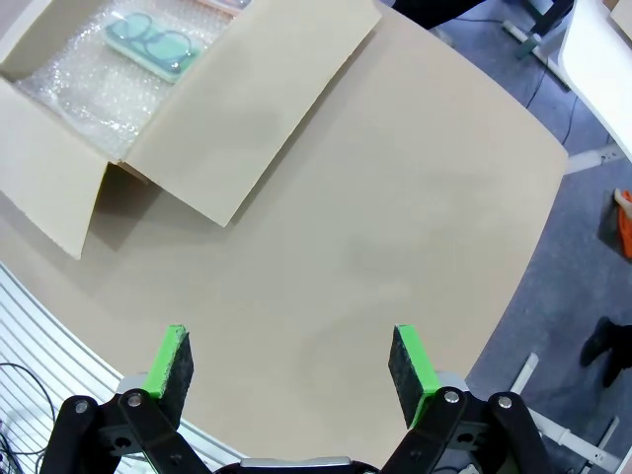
The direct distance between the surface at x=142, y=388 and the surface at x=528, y=362 works out to one thousand six hundred seventy-eight millimetres.
The camera is separated from the surface at x=528, y=362 by one thousand three hundred forty-four millimetres.
Between the surface at x=142, y=388 and the surface at x=267, y=127, the greater distance from the camera belongs to the surface at x=267, y=127.
In this image, the depth of the surface at x=330, y=43 is roughly three hundred sixty-three millimetres.
The camera sees the surface at x=199, y=64 at a depth of two hundred ninety-three millimetres.
Taking depth into account, the surface at x=249, y=348 and the surface at x=267, y=127 are two hundred forty millimetres apart.
The camera is separated from the surface at x=249, y=348 by three hundred eighty-four millimetres.
From the surface at x=199, y=64 to the surface at x=330, y=43 it is one hundred fifty-five millimetres.
